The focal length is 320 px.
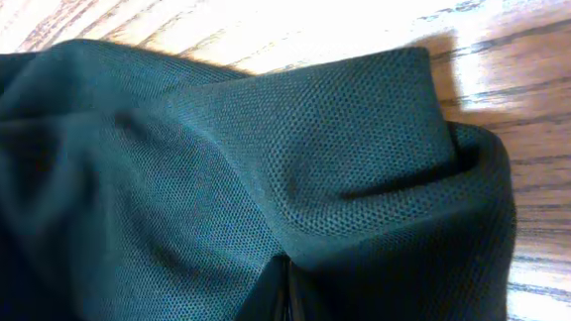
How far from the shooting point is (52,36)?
13.9 cm

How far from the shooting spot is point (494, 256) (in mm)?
69

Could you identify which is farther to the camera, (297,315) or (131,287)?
(131,287)

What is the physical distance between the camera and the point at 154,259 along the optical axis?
111 mm

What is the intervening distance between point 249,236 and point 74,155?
0.086 meters

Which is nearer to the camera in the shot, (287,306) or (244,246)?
(287,306)

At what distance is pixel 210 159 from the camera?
0.104 metres

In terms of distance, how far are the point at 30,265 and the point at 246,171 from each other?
12.2 cm

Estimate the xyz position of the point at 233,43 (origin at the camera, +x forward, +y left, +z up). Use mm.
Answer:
(98, 16, 36)

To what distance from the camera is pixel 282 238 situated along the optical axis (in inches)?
3.41

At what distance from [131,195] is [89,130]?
0.111 feet

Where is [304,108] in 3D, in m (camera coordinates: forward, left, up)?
(0.075, -0.005, 0.012)

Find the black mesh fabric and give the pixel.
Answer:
(349, 139)

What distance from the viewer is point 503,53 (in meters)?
0.068

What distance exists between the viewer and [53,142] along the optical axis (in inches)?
5.34

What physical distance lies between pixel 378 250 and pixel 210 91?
64mm

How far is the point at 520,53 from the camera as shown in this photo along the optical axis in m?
0.067

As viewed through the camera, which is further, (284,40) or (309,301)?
(284,40)
